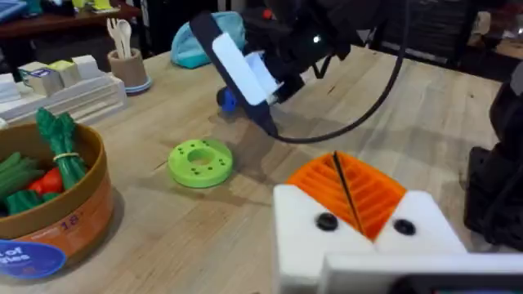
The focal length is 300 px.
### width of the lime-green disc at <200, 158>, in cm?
8.6 cm

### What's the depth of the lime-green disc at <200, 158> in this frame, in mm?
431 mm

